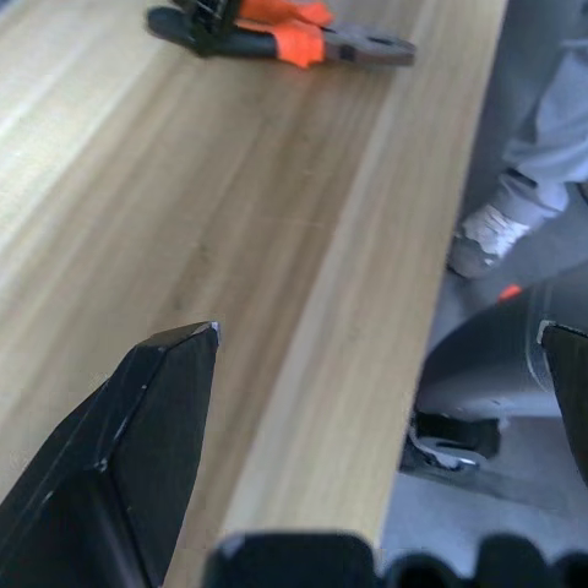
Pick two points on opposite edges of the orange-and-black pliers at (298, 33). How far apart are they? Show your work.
Actual size: about 15.6 cm
Edges: (148, 22), (407, 42)
Size in pixels = sqrt((407 - 148)^2 + (42 - 22)^2) = 260 px
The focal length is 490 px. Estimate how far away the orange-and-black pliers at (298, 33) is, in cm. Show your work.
Depth = focal length * actual size / size in pixels = 490 * 15.6 / 260 = 29.4 cm
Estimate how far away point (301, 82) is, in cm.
29.3
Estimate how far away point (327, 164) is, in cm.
27.2
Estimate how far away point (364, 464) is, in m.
0.209
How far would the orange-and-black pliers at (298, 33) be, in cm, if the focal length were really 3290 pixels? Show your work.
Depth = focal length * actual size / size in pixels = 3290 * 15.6 / 260 = 197.4 cm
